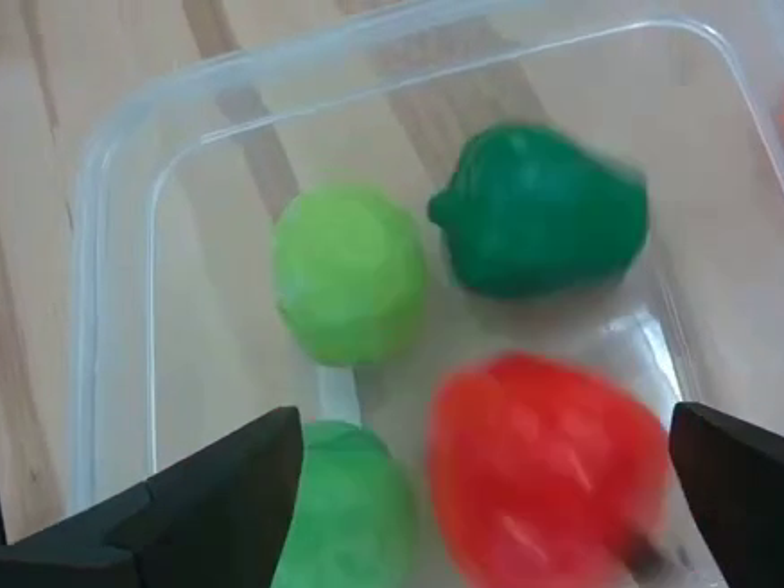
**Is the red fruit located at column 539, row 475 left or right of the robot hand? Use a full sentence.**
To bring the tool in line with the red fruit located at column 539, row 475, nudge it right.

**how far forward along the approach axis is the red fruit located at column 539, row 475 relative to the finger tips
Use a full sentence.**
The forward offset of the red fruit located at column 539, row 475 from the gripper's fingertips along the tool axis is 1.0 centimetres.

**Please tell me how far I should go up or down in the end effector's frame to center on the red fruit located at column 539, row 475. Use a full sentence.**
In the gripper's own frame, the red fruit located at column 539, row 475's up/down displacement from the approach line is 1.8 centimetres down.

